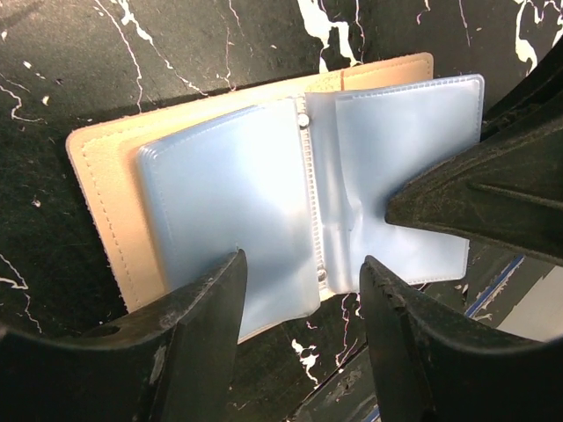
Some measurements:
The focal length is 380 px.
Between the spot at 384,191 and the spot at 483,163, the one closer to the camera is the spot at 483,163.
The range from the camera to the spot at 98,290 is 13 cm.
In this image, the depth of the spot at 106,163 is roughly 12 cm.
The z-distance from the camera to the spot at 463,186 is 14 cm.
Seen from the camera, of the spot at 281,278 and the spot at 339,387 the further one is the spot at 339,387.
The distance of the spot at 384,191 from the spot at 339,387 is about 14 cm.
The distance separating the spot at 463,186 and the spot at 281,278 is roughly 8 cm.
